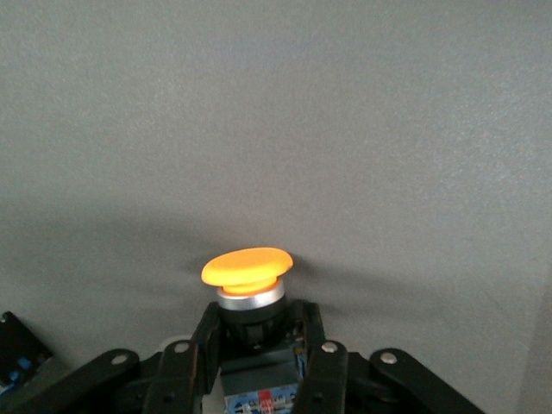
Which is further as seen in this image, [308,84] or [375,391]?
[308,84]

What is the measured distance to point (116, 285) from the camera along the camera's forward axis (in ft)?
0.546

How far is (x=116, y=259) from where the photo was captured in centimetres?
16.6

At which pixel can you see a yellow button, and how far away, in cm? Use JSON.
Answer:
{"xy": [247, 268], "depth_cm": 14.2}

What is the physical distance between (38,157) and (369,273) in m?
0.173

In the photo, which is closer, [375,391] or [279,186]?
[375,391]

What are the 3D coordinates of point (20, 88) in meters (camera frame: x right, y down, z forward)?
(-0.126, -0.059, 0.162)

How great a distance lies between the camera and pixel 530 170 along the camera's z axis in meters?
0.159

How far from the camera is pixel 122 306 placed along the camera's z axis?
16.7cm

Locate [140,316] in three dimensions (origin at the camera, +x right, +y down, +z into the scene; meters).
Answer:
(-0.070, 0.054, 0.167)

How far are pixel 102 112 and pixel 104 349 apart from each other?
119mm

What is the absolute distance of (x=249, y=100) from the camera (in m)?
0.160

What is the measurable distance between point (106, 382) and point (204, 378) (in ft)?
0.123

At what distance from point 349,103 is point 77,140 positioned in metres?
0.134

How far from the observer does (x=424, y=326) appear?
0.539 feet

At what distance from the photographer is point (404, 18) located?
0.156 meters

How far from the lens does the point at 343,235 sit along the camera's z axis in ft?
0.534
